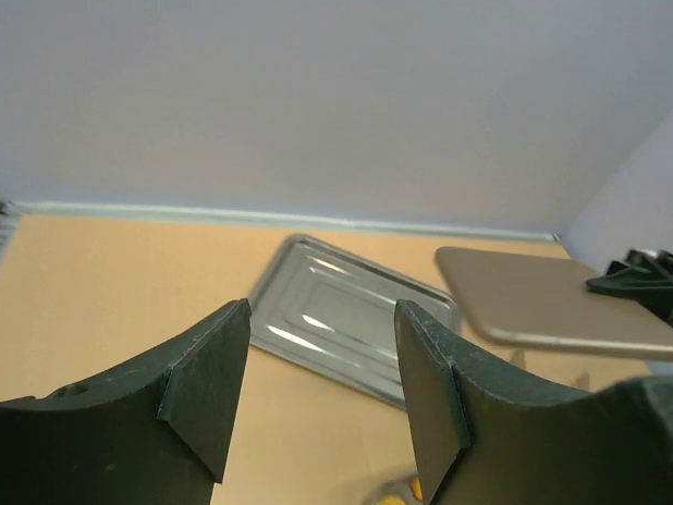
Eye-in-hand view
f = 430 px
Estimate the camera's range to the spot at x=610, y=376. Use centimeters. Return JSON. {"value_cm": 74.7}
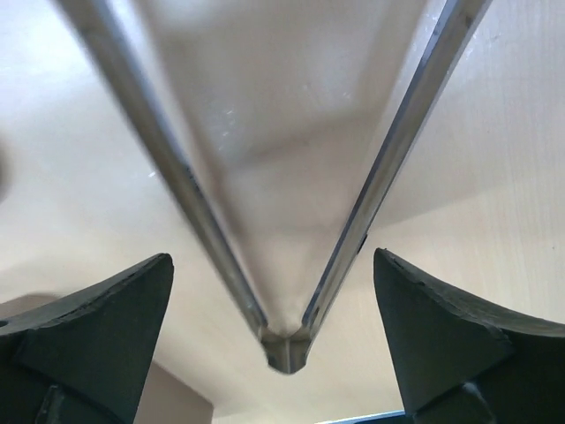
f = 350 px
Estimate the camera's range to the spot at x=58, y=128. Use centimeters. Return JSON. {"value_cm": 12.8}
